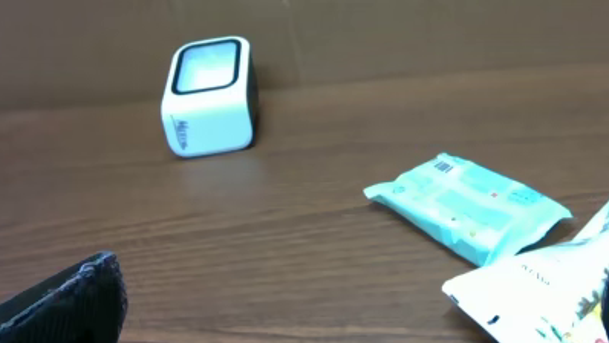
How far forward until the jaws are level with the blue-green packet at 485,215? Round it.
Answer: Around 0.21m forward.
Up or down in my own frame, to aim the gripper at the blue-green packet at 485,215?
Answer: You'd move down.
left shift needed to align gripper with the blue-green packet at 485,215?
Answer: No
